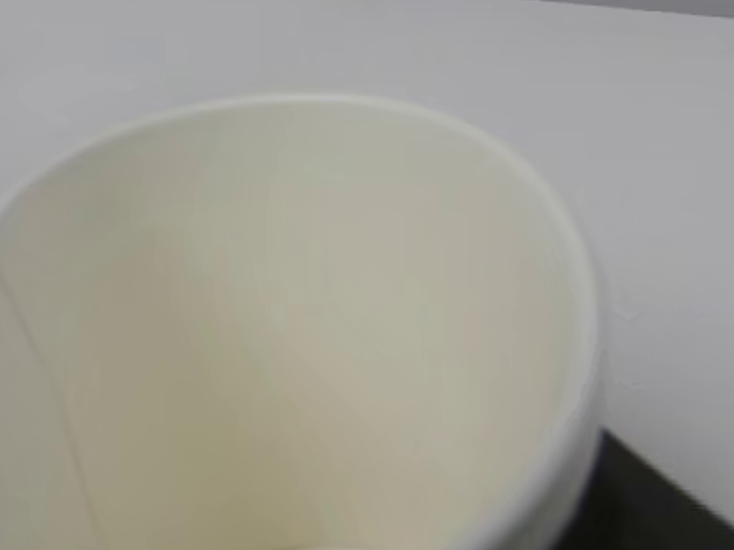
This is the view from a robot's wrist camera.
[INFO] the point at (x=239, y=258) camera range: 13cm
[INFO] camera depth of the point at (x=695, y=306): 22cm
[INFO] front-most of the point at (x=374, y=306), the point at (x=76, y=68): The point at (x=374, y=306)
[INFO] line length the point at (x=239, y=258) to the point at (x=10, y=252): 3cm
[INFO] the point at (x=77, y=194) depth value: 11cm
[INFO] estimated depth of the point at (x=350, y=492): 15cm
